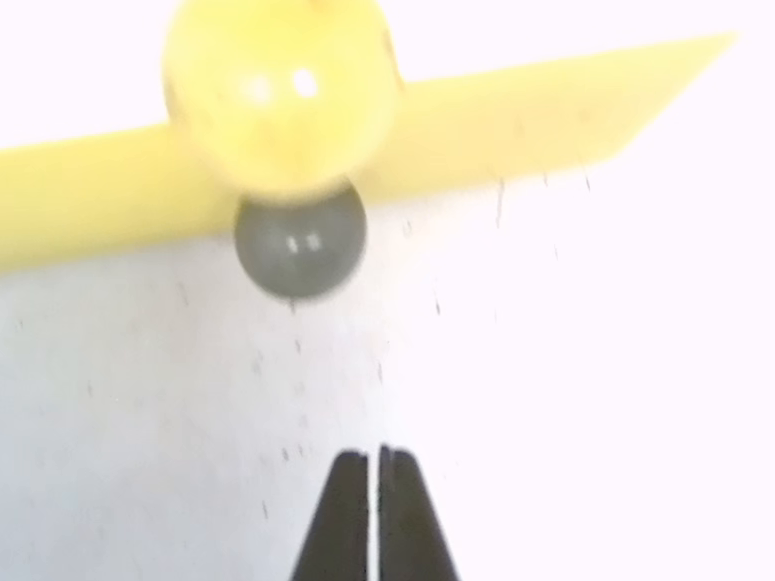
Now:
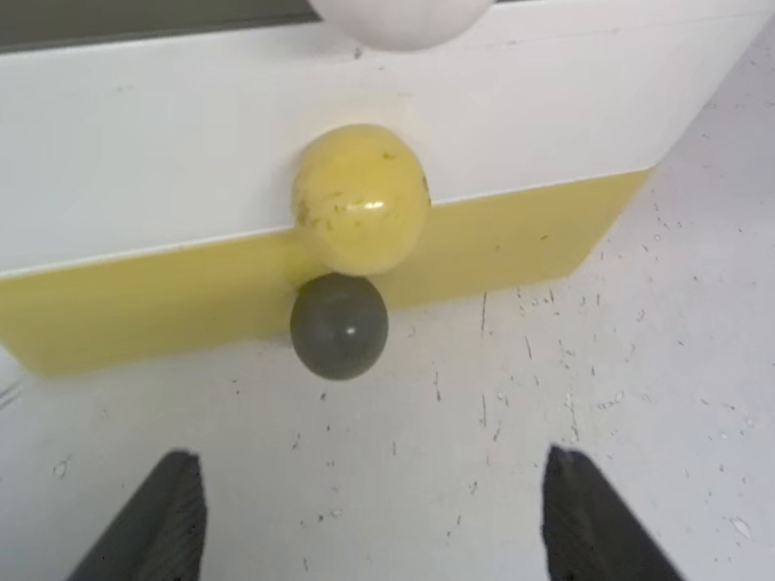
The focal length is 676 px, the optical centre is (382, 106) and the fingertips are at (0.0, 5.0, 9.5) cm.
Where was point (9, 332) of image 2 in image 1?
out of view
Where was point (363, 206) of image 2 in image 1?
[273, 89]
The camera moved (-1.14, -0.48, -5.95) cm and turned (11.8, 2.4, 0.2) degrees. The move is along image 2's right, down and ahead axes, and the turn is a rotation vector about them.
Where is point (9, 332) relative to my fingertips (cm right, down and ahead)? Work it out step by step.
In image 1: out of view, so can't triangulate
Estimated depth ≈ 17.7 cm
Right of the camera ≈ -9.8 cm
Down from the camera ≈ 5.5 cm
From the fingertips = (right, down, depth) − fingertips = (-9.8, 5.5, 17.7) − (0.0, 5.0, 9.5) = (-9.8, 0.5, 8.2) cm
Would closing now pinch that exact spot? no
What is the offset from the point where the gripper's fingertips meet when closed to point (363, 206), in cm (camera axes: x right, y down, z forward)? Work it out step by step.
In image 1: (273, 89)
Lens distortion: small
Corrected for the turn = (273, 89) rotated by (-11.8, -2.4, -0.2) degrees = (242, 230)
Disparity in x = 242 − 363 = -121 px
Pixels from centre = 242 − 382 = -140 px
Depth = (focal length × move right − pixels from centre × move ahead) ÷ disparity = (676 × (-1.14) − (-140) × (-5.95)) ÷ (-121) = (-770.64 − 833) ÷ (-121) = -1603.64 ÷ (-121) = 13.3 cm
Right of the camera ≈ -0.4 cm
Down from the camera ≈ 1.8 cm
From the fingertips = (right, down, depth) − fingertips = (-0.4, 1.8, 13.3) − (0.0, 5.0, 9.5) = (-0.4, -3.2, 3.8) cm
Would closing now pinch that exact spot? no
